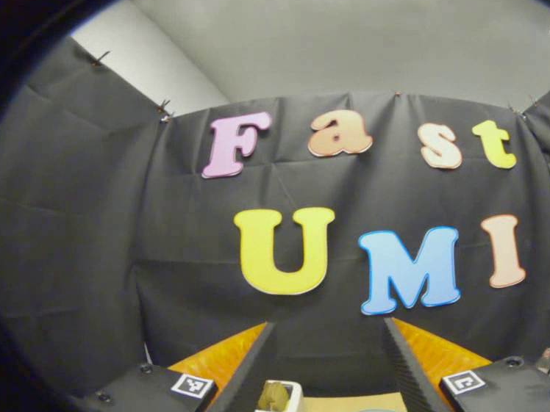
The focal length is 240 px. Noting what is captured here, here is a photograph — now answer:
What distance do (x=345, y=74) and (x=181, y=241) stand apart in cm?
215.5

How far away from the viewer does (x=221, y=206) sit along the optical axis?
888 millimetres

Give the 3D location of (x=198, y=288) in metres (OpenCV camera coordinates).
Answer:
(-0.298, 0.339, 0.797)

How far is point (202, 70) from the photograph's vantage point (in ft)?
6.499

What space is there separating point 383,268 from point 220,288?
0.571 m

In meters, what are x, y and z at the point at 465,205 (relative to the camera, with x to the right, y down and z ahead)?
(0.665, -0.015, 0.629)

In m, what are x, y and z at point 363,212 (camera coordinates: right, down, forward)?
(0.296, 0.024, 0.748)

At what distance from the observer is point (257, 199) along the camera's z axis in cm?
86.4

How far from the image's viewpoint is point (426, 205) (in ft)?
2.259

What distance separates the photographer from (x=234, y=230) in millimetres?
842

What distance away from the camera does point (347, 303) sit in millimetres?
668

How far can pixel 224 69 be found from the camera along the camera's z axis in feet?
6.537

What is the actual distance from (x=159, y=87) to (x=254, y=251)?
5.187 ft

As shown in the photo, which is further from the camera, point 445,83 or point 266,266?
point 445,83

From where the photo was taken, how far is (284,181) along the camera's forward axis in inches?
34.00

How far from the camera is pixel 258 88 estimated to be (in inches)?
88.61

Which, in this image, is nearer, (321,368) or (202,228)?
(321,368)

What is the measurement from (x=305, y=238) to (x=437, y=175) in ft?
1.821

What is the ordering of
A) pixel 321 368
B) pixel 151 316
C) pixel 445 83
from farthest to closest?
pixel 445 83, pixel 151 316, pixel 321 368

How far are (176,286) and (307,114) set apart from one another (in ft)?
3.155

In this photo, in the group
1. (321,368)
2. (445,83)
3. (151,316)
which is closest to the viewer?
(321,368)

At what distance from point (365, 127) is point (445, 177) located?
38.9 centimetres
